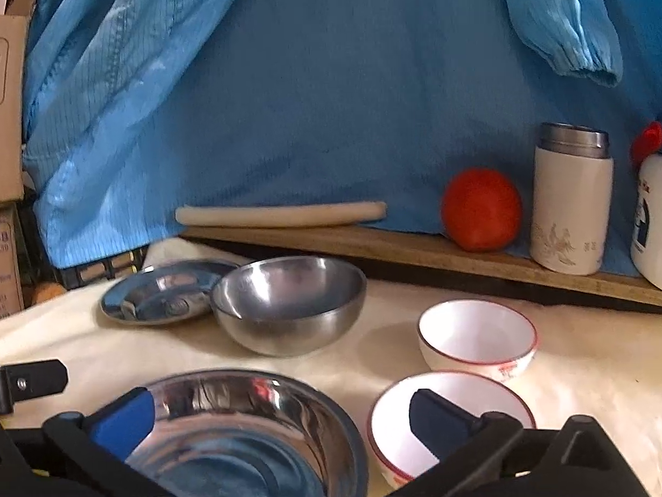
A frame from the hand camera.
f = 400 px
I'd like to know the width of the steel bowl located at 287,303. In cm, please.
11.1

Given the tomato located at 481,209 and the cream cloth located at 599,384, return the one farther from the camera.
tomato

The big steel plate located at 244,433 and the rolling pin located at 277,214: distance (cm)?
24.4

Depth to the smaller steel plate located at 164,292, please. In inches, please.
16.9

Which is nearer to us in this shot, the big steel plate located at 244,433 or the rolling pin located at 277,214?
big steel plate

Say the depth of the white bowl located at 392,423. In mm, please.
202

